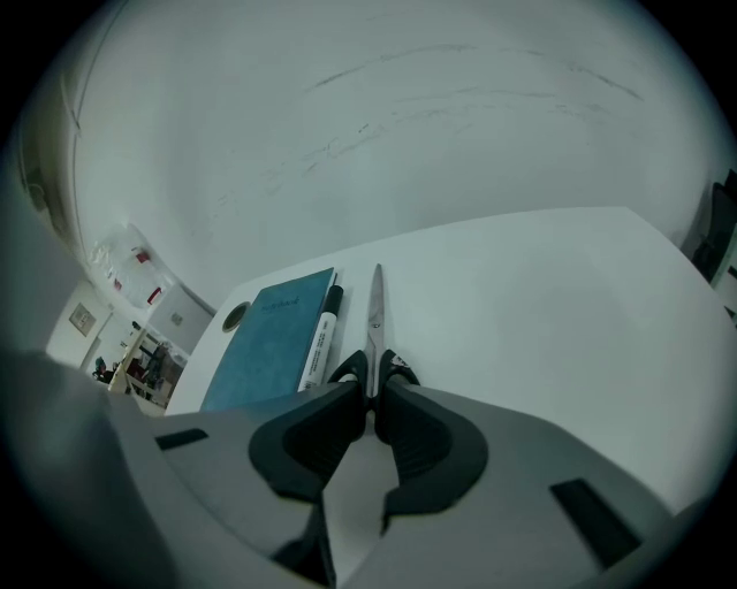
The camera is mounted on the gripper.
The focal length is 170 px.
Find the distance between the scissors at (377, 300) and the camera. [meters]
Looking through the camera, the scissors at (377, 300) is about 0.172 meters away.
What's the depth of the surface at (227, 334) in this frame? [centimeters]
From the viewpoint of this photo, the surface at (227, 334) is 23.7 centimeters away.
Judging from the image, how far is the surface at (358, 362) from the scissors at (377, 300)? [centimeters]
Measured point to point, the surface at (358, 362) and the scissors at (377, 300) are 6.9 centimeters apart.
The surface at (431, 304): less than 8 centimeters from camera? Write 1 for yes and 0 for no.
0
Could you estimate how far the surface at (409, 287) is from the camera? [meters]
The estimated depth of the surface at (409, 287) from the camera is 0.177 meters.
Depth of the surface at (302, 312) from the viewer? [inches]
From where the picture was taken, the surface at (302, 312) is about 7.4 inches away.
